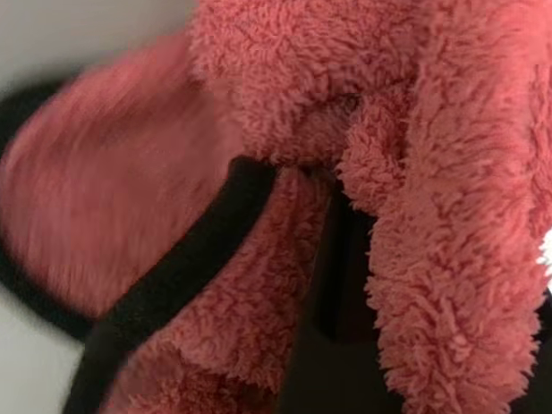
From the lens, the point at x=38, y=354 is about 6.4 in away.
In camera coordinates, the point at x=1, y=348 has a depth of 6.5 in.
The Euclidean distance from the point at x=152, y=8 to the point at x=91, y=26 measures 0.6 in.
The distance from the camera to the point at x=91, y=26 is 5.8 in.
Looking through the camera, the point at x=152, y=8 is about 5.8 in away.
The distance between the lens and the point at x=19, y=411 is 6.5 in.
